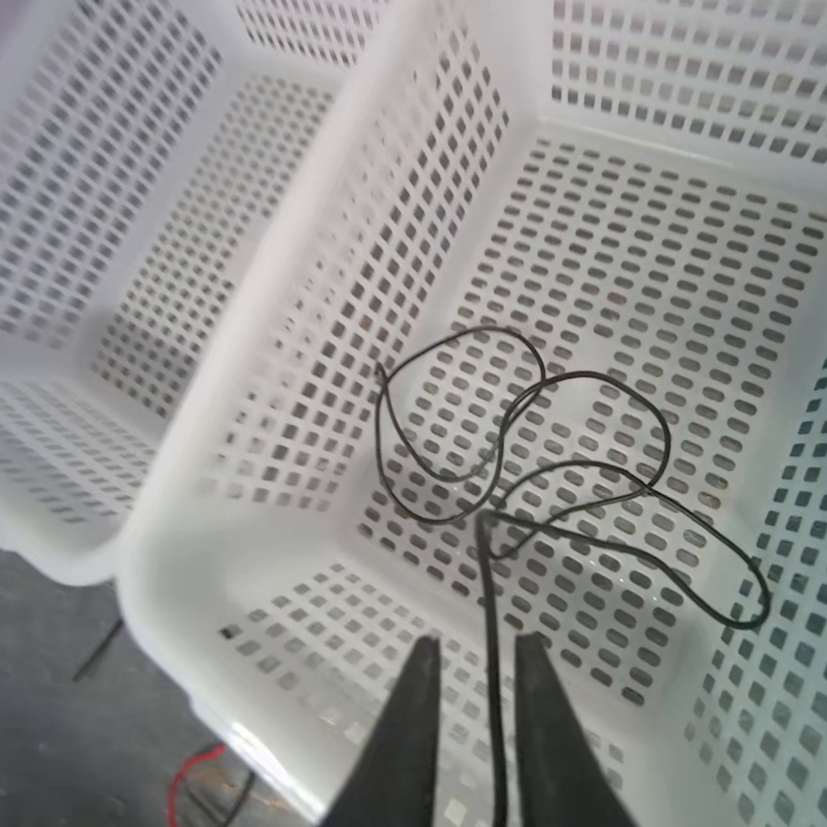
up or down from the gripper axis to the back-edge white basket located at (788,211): up
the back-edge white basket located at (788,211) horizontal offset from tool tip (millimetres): 169 right
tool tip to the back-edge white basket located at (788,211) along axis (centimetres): 19.9
